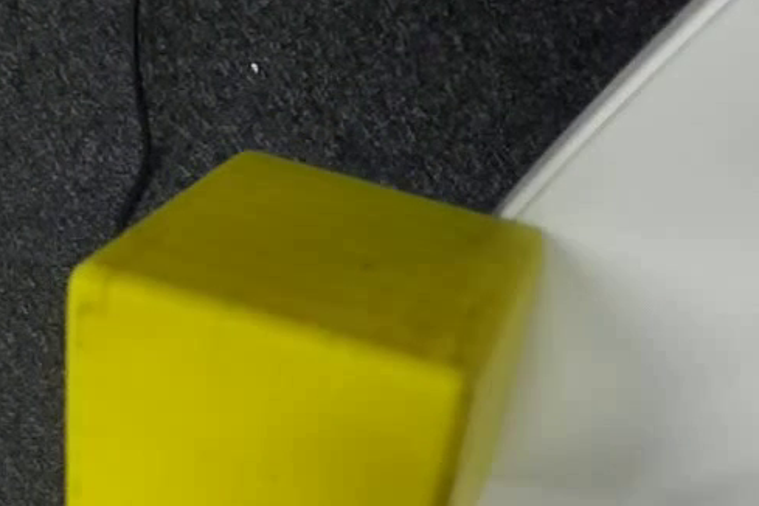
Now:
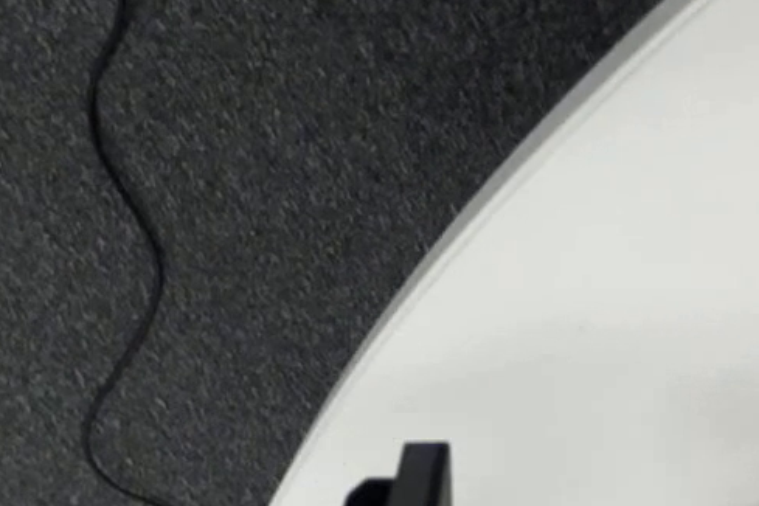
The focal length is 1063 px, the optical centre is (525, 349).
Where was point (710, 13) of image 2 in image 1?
[640, 107]
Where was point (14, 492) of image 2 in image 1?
out of view
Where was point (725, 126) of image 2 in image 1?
[673, 256]
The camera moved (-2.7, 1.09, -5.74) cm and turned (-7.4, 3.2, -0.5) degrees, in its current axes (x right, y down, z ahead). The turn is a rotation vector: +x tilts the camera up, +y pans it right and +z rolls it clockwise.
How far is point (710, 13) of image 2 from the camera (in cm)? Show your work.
In image 1: (640, 107)
Lens distortion: small
Corrected for the turn = (640, 107) rotated by (7.4, -3.2, 0.5) degrees = (586, -40)
Shift in x = 586 - 710 = -124 px
Pixels from centre = 586 - 525 = 61 px
Depth = (focal length * move right - pixels from centre * move ahead) / shift = (1063 * (-2.7) - 61 * (-5.74)) / (-124) = (-2870.1 - (-350.14)) / (-124) = -2519.96 / (-124) = 20.3 cm
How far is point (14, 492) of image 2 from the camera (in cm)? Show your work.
In image 1: out of view, so can't triangulate
Estimated depth ~ 140.3 cm
